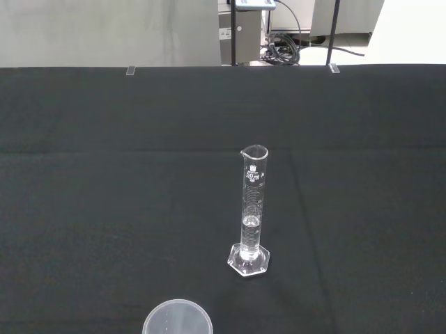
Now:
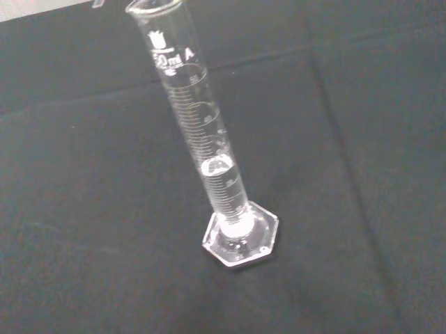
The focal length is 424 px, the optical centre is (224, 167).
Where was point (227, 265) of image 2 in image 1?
[242, 275]
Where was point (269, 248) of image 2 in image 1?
[265, 268]
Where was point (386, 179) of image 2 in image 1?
[329, 241]
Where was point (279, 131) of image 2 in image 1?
[270, 200]
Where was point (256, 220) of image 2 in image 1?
[259, 253]
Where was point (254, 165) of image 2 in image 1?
hidden
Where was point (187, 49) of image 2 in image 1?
[262, 173]
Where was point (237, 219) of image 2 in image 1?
[252, 251]
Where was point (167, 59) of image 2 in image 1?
[253, 175]
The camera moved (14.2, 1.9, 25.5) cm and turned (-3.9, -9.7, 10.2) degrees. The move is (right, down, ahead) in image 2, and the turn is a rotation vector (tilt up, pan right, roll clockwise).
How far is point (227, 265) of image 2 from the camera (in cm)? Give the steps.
Match in image 1: (242, 275)
Lens distortion: small
Without the rotation = (242, 275) rotated by (3.9, 9.7, -10.2) degrees = (331, 236)
Shift in x = 331 - 227 = 104 px
Pixels from centre = 331 - 224 = 107 px
Depth = (focal length · move right - pixels from centre · move ahead) / shift = (424 · 14.2 - 107 · 25.5) / 104 = (6020.8 - 2728.5) / 104 = 3292.3 / 104 = 31.7 cm
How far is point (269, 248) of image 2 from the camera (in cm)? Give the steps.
Match in image 1: (265, 268)
Lens distortion: small
Without the rotation = (265, 268) rotated by (3.9, 9.7, -10.2) degrees = (353, 226)
Shift in x = 353 - 269 = 84 px
Pixels from centre = 353 - 224 = 129 px
Depth = (focal length · move right - pixels from centre · move ahead) / shift = (424 · 14.2 - 129 · 25.5) / 84 = (6020.8 - 3289.5) / 84 = 2731.3 / 84 = 32.5 cm
